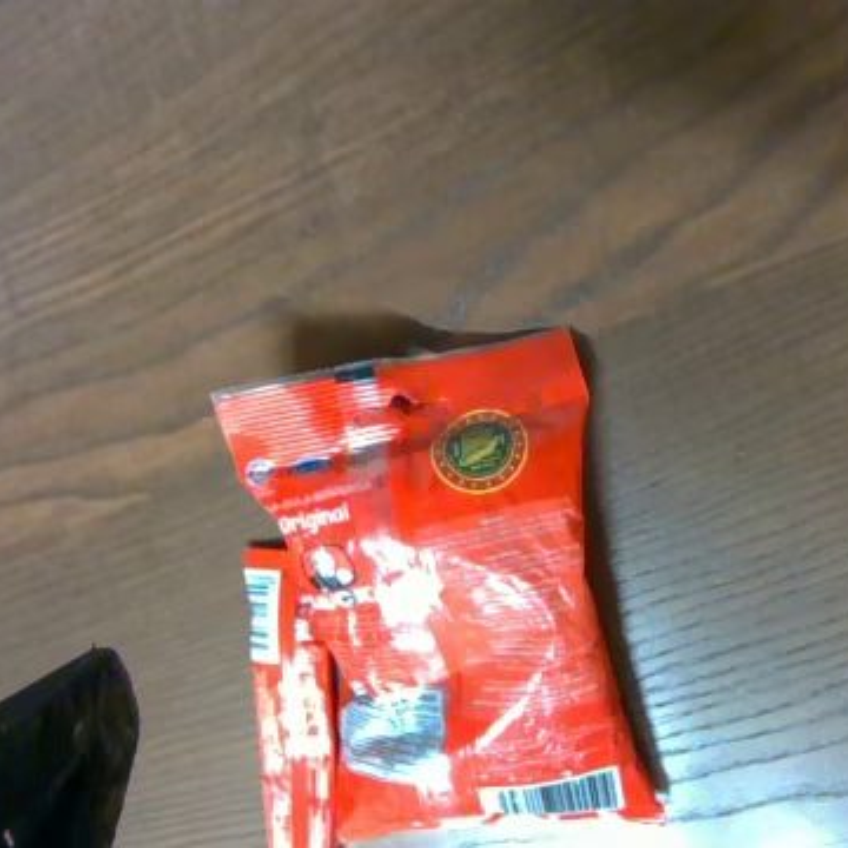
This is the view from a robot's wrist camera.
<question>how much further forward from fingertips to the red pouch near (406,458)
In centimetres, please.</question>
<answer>13.4 cm.</answer>
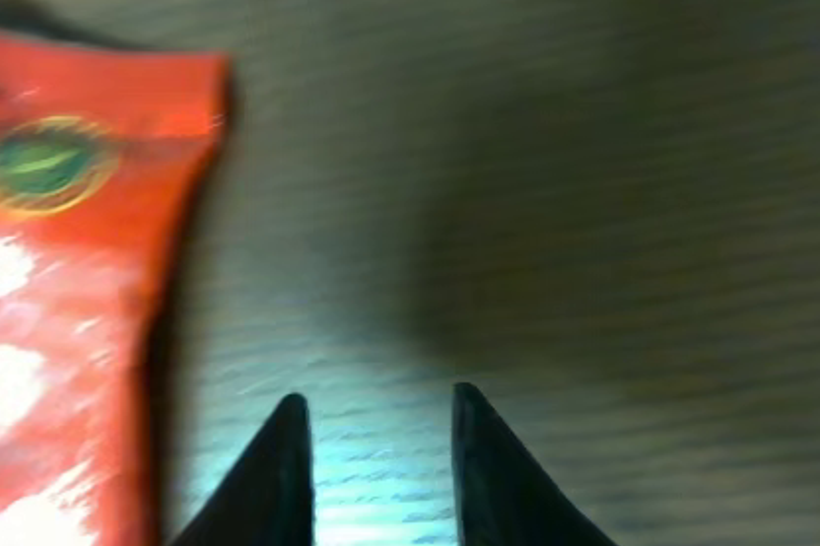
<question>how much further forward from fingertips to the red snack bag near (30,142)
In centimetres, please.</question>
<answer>7.2 cm.</answer>
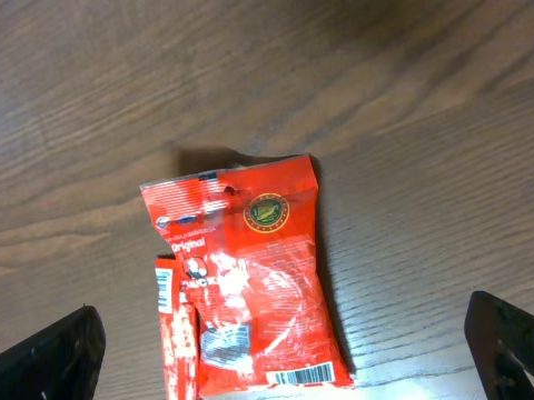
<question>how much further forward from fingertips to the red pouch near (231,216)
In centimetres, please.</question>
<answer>13.4 cm.</answer>
